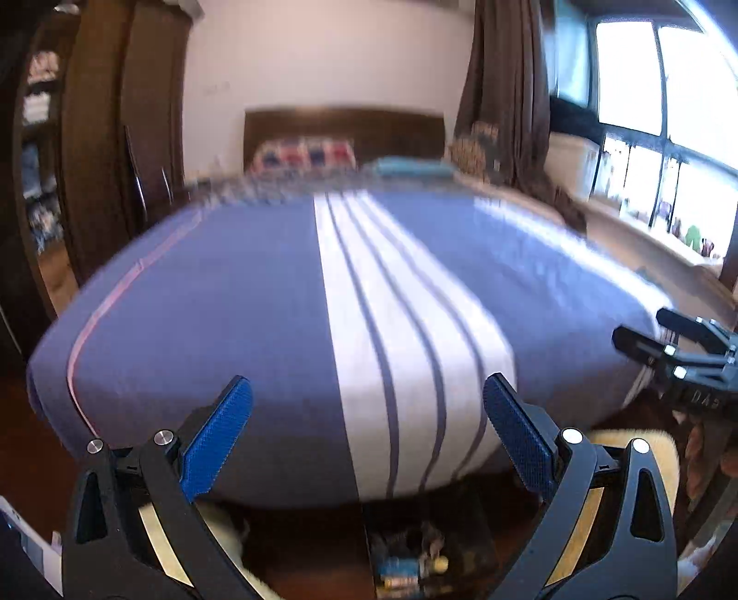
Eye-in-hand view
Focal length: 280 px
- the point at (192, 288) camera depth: 0.390m.
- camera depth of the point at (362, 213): 0.788m.
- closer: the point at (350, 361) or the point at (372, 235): The point at (350, 361).
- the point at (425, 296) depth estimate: 0.390m.
